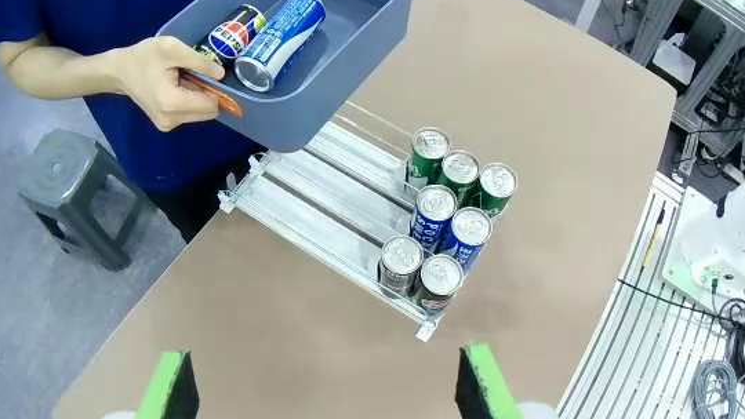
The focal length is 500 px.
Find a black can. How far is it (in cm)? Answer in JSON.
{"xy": [237, 29], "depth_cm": 53.5}
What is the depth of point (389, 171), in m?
0.794
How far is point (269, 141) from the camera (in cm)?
51.8
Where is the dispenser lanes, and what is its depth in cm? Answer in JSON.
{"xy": [312, 190], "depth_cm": 78.3}
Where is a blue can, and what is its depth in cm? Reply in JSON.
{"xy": [280, 18], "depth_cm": 54.0}
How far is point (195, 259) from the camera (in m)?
0.743
